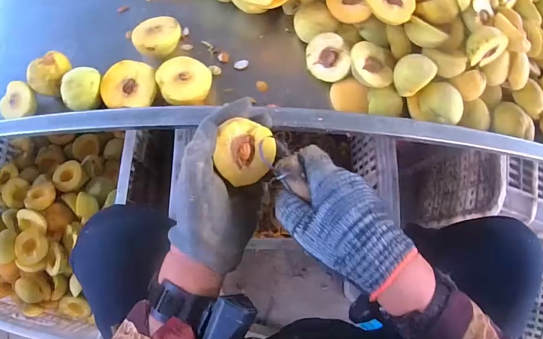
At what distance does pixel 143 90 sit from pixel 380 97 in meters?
0.279

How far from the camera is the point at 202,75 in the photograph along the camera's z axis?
1.331 feet

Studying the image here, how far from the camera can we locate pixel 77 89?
37.6 centimetres

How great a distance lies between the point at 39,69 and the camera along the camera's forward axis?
37.2 centimetres

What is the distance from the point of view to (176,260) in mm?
299

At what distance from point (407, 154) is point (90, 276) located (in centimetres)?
75.6

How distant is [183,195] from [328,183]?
0.120 meters

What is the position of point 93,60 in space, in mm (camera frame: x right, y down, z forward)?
(-237, -162, 446)

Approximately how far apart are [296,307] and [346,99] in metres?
0.499

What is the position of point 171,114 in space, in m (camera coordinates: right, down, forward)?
(-0.107, -0.062, 0.383)

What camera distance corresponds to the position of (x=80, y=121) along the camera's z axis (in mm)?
376

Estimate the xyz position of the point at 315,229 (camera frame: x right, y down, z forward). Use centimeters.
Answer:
(3.5, 4.6, 28.1)

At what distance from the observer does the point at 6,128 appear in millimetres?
365

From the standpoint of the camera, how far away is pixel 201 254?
28.9 centimetres

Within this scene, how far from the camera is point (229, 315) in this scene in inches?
11.18

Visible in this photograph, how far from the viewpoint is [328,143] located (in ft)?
2.731
